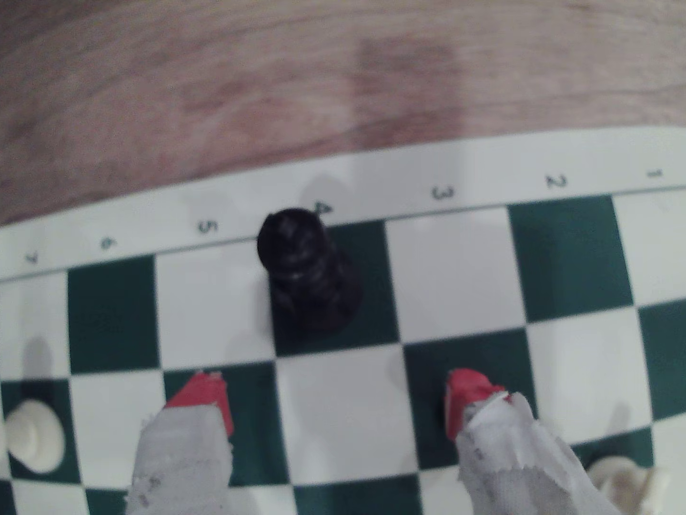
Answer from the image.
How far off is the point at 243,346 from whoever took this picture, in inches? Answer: 6.8 in
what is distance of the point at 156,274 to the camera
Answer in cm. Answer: 18.2 cm
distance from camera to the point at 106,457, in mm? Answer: 166 mm
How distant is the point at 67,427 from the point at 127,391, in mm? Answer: 29 mm
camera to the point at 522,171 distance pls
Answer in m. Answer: 0.180 m
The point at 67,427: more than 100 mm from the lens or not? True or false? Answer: true
